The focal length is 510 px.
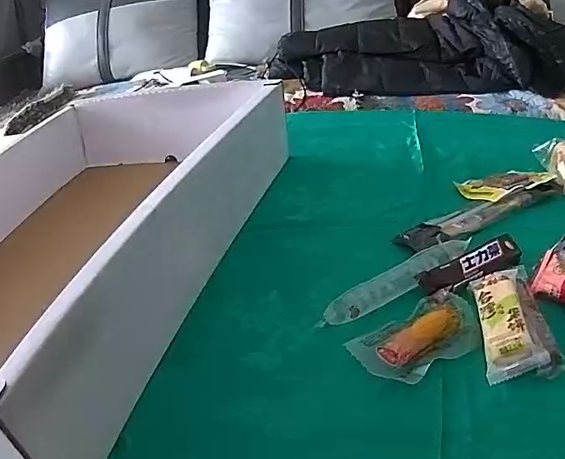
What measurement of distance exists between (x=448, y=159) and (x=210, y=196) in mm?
316

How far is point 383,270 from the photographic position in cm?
42.7

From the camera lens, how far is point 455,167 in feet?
1.921

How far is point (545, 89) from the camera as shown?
106.1 cm

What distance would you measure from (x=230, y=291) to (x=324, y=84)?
0.797m

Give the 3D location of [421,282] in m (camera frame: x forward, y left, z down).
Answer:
(0.401, -0.111, 0.041)

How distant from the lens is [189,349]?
375mm

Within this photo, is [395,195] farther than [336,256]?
Yes

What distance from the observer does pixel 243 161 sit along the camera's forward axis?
0.506 meters

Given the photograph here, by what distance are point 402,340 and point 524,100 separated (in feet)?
2.947

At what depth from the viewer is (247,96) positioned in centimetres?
59.0

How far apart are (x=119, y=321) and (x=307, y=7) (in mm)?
1260

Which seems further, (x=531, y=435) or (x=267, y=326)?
(x=267, y=326)

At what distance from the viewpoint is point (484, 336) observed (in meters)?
0.340

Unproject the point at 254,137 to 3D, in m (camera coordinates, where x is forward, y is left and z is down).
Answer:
(0.525, 0.029, -0.095)

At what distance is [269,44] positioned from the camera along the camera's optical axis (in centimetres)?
139.4

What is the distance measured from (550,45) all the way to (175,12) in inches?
41.88

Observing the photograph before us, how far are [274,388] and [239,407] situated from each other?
0.089 feet

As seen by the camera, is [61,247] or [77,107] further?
[77,107]

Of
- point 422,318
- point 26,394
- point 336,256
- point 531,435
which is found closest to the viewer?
point 26,394

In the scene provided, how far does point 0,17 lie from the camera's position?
1620 mm

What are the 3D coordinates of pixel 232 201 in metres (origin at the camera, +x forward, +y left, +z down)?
(0.484, 0.047, -0.027)

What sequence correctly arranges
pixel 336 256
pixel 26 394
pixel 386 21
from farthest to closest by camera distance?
pixel 386 21
pixel 336 256
pixel 26 394
